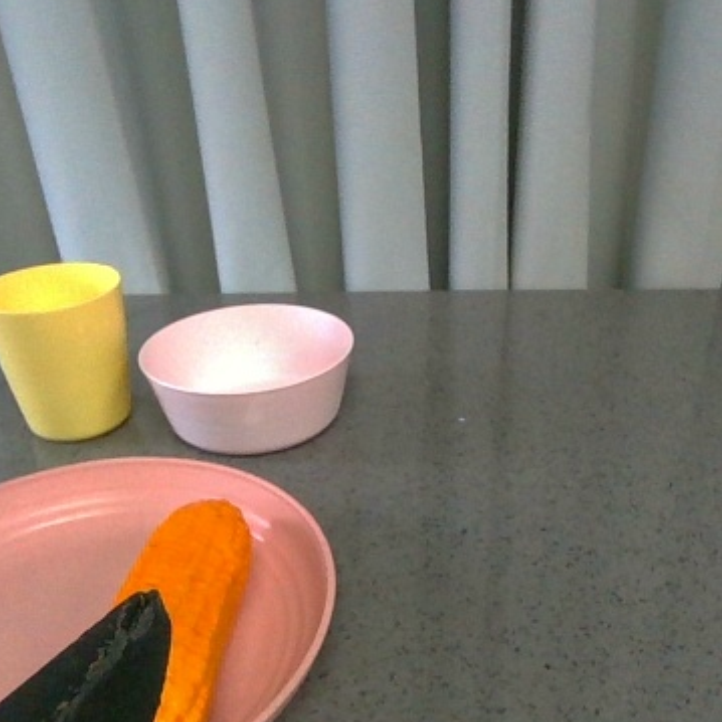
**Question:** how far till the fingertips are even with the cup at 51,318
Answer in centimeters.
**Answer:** Roughly 30.1 cm ahead of the tips.

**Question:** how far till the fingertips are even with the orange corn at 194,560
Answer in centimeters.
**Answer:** Roughly 16.2 cm ahead of the tips.

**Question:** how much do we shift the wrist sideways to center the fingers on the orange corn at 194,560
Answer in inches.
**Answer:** 3.5 in left, more or less.

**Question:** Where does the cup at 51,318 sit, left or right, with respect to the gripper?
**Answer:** For the cup at 51,318, it's left.

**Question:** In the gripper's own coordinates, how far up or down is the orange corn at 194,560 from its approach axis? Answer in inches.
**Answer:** It's 4.9 in down.

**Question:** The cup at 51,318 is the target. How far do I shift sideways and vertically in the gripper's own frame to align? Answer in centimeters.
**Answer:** You'd move 18.7 cm left and 8.5 cm down.

